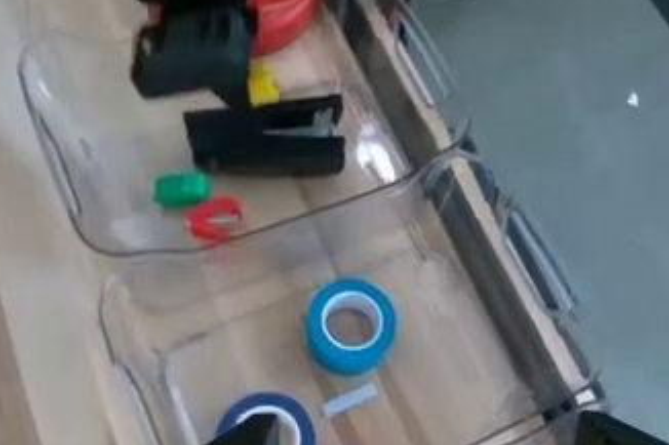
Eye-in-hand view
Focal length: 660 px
Q1. From the camera's view, which side of the gripper is the black stapler not on, left or right?
A1. right

Q2. To get farther from the black stapler, which way should the gripper slide sideways in the camera's view, left or right?
A2. right

